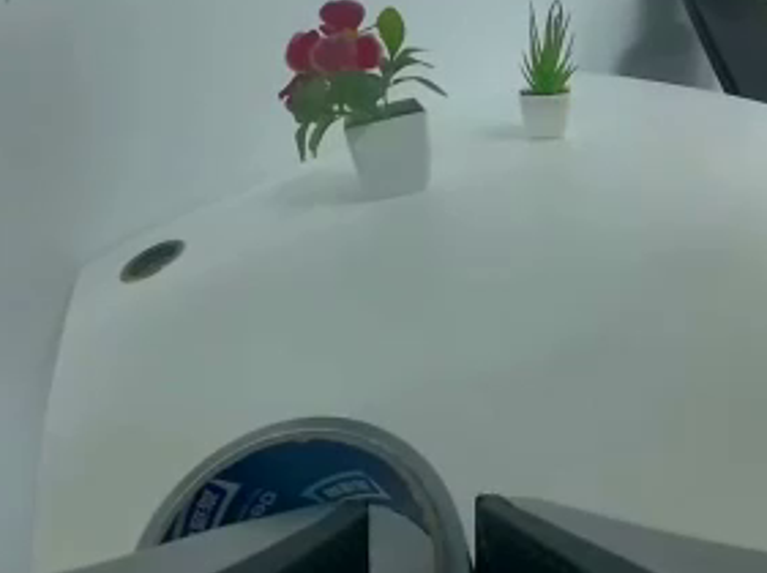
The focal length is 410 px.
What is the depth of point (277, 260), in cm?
30.1
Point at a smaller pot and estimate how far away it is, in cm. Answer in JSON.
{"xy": [547, 115], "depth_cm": 37.5}
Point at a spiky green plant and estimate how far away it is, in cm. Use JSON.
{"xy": [547, 45], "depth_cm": 35.0}
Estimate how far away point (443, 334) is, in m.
0.209
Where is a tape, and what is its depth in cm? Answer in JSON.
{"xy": [268, 495], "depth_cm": 11.7}
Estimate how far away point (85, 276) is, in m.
0.359
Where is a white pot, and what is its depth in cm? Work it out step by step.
Position in the image: (391, 151)
Opposite edges: (355, 165), (429, 147)
Apparent size = √((429 − 355)² + (165 − 147)²) = 76 px
Physical size ≈ 6.2 cm
Depth = focal length × physical size ÷ apparent size = 410 × 6.2 ÷ 76 = 33.4 cm
